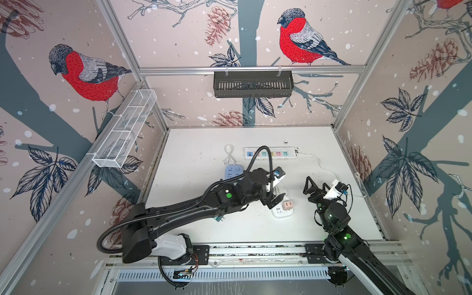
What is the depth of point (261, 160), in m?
1.048
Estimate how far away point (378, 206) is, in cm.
90.1
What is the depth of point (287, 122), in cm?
124.7
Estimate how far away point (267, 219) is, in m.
0.852
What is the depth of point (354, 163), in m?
1.075
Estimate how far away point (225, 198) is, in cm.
51.8
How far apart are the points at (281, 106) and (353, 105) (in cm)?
42.9
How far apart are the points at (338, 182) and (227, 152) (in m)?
0.622
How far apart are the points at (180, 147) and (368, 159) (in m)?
1.090
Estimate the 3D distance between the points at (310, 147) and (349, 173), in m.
0.251
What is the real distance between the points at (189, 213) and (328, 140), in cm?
100.5
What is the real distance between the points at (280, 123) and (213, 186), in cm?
85.4
